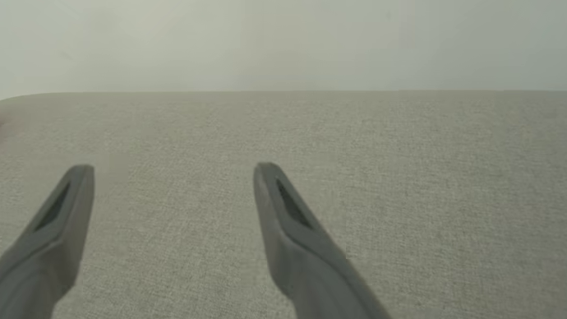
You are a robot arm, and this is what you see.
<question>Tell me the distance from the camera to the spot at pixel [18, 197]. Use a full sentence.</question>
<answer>From the lens, the spot at pixel [18, 197] is about 279 millimeters away.</answer>
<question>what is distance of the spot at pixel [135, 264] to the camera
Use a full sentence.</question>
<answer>The distance from the camera to the spot at pixel [135, 264] is 222 millimeters.</answer>
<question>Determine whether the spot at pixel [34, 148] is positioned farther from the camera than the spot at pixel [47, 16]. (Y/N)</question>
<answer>N</answer>
